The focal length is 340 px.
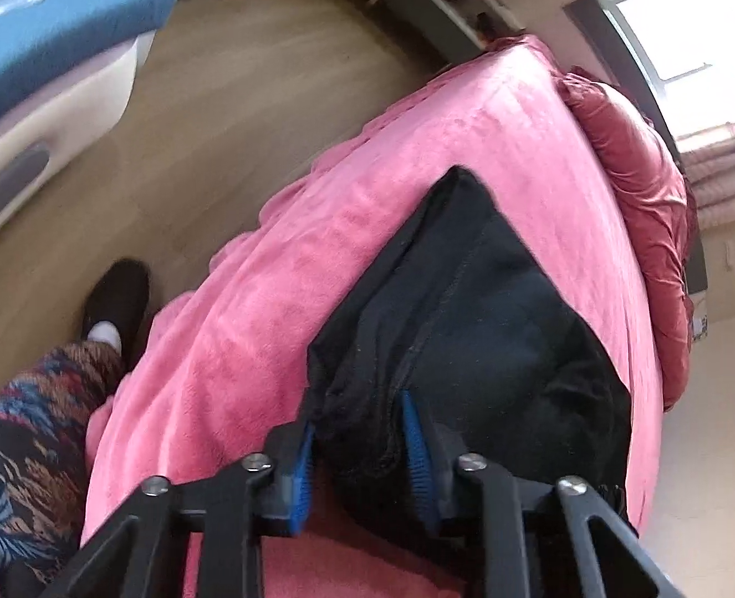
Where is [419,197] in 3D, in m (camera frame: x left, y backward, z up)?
(-0.034, -0.212, 0.065)

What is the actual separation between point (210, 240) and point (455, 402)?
1.855ft

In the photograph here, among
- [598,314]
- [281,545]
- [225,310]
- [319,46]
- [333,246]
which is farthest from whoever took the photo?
[319,46]

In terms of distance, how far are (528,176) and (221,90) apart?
70.9 cm

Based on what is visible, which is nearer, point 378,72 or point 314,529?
point 314,529

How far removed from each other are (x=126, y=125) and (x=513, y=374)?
76.3 centimetres

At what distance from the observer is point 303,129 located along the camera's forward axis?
0.77 meters

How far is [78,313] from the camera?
405 mm

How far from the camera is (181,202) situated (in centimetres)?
55.6

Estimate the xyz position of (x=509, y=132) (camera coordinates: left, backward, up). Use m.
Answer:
(-0.167, -0.341, 0.195)

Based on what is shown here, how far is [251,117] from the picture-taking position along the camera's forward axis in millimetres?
685

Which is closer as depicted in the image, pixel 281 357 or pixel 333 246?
pixel 281 357

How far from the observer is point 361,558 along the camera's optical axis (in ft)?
0.40

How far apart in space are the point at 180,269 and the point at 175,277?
18mm

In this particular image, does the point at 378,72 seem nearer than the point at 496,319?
No

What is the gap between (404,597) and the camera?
129 millimetres

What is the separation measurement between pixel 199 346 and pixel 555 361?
8.87 inches

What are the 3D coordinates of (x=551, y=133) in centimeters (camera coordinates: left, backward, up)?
(-31.6, -47.2, 28.4)

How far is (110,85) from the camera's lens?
29.7 centimetres

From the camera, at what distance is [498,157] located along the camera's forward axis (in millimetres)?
299

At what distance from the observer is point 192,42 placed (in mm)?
608

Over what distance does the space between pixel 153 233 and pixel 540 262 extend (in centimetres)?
59.4

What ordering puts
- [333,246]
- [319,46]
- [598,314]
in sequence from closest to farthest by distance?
[333,246], [598,314], [319,46]
